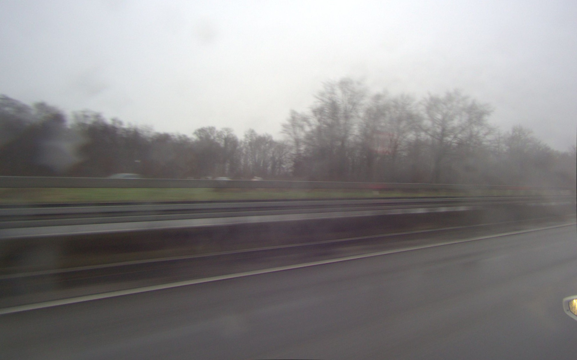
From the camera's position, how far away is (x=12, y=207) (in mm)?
4866

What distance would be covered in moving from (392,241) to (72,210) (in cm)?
708

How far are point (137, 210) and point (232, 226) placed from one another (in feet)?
7.36

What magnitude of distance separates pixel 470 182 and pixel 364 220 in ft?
20.6

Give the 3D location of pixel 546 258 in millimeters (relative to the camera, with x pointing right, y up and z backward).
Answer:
(5118, -1475, -5915)

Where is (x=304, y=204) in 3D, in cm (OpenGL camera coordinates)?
(36, -56, -774)

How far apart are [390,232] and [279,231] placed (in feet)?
10.2

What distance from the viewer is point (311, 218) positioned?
28.8ft

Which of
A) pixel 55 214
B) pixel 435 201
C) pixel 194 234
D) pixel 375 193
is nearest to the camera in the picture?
pixel 55 214

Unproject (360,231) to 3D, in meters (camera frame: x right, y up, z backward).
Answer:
(1.83, -1.25, -7.75)

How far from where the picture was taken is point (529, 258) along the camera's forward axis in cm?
590

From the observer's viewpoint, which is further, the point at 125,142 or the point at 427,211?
the point at 427,211

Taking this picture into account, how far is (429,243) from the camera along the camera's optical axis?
7.27 m

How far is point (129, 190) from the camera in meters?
5.81

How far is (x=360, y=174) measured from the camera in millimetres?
10135

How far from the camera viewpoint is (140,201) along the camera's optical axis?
251 inches

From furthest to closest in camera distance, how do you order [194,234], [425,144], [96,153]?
[425,144], [194,234], [96,153]

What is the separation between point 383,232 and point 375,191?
835 inches

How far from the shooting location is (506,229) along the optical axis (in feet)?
30.8

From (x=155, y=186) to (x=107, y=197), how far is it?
0.86 m

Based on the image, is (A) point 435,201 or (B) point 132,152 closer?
(B) point 132,152

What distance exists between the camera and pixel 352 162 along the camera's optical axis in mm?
10145
